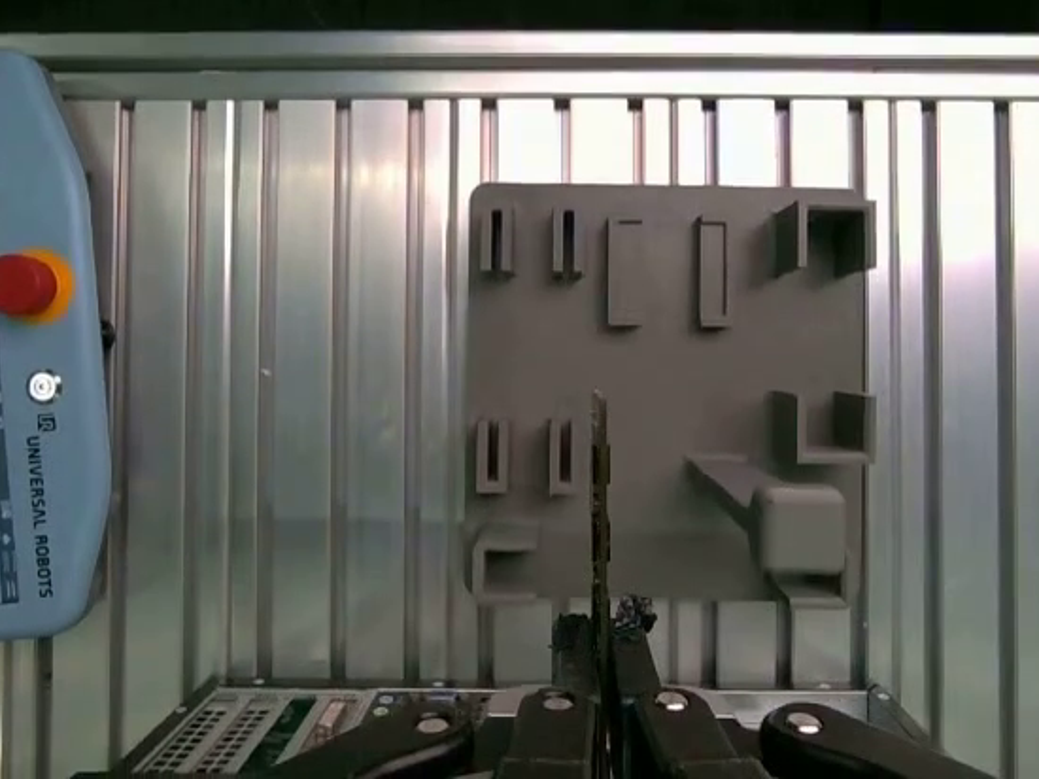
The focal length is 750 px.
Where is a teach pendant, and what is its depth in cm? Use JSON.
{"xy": [2, 345], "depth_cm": 36.5}
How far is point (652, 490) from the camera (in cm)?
39.1
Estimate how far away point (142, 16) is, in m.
1.209
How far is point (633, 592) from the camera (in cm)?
39.0
